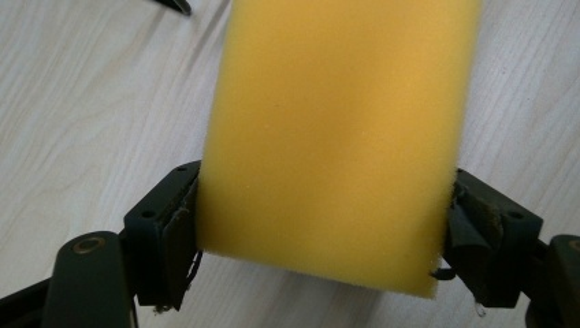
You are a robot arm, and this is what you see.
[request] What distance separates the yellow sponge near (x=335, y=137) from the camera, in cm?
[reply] 7.7
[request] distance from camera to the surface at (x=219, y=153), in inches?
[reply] 3.2
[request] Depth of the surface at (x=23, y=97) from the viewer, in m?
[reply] 0.153
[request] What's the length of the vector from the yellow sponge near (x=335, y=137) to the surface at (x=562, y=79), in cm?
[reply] 11.5
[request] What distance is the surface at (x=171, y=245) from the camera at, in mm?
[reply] 69
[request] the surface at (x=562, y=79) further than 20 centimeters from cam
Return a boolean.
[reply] false
